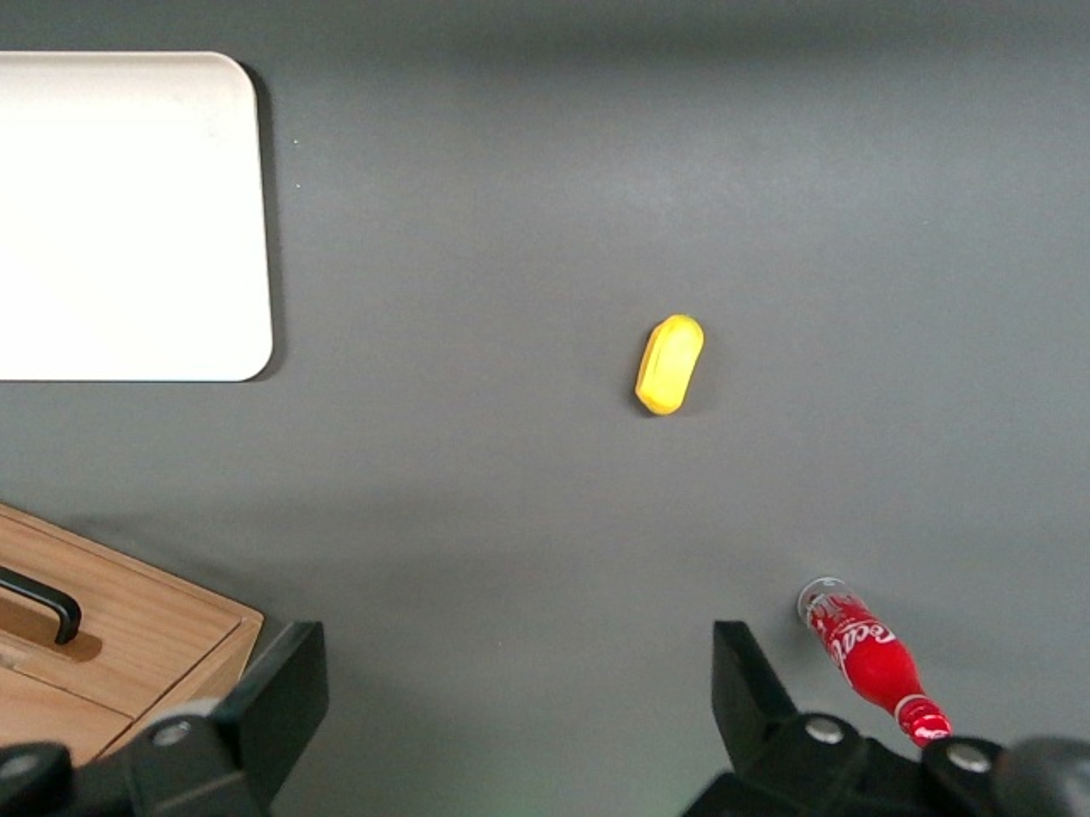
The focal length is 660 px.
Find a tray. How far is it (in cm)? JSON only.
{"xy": [128, 211], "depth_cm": 54.8}
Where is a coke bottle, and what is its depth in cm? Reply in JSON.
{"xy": [869, 654], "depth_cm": 48.4}
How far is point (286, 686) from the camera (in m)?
0.123
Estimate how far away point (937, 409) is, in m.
0.579
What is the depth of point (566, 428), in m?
0.581
